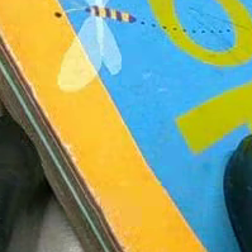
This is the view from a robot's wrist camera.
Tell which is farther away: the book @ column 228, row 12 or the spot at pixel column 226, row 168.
the book @ column 228, row 12
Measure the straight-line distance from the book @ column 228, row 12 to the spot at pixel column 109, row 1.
~0.034 metres
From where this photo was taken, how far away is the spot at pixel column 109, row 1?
~0.109 metres
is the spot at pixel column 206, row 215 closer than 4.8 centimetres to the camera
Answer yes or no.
no
